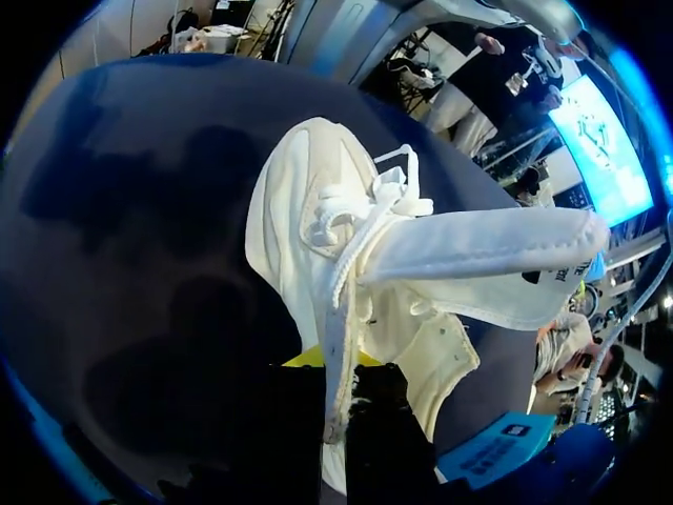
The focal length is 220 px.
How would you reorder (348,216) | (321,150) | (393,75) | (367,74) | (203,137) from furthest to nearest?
(393,75)
(367,74)
(203,137)
(321,150)
(348,216)

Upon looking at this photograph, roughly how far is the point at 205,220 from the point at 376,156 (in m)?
0.25

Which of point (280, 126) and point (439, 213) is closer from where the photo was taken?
point (280, 126)

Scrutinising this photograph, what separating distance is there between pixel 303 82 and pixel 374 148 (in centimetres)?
17.9

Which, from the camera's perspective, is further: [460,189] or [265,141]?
[460,189]

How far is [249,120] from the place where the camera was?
9.13 inches

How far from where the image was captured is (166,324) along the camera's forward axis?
147 millimetres

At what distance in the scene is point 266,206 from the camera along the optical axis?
0.420 feet

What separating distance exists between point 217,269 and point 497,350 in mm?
484

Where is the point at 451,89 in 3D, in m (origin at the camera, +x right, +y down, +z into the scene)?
(0.608, -0.872, 0.785)

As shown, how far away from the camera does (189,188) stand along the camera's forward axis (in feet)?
0.60

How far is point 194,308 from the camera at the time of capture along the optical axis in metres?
0.16

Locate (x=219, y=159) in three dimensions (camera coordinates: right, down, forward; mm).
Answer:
(-127, -108, 204)

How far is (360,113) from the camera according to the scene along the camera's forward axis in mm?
323

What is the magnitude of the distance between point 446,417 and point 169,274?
39.3 cm

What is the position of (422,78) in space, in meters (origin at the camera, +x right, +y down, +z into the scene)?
(0.727, -1.488, 1.285)

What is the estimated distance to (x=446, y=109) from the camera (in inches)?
34.49

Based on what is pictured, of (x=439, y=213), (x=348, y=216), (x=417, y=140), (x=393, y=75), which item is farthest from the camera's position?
(x=393, y=75)

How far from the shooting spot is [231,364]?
0.16 metres

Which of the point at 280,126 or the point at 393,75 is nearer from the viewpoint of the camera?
the point at 280,126

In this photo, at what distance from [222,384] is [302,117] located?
0.33 meters

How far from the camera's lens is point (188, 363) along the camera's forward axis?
0.480ft

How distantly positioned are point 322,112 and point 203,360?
351 mm
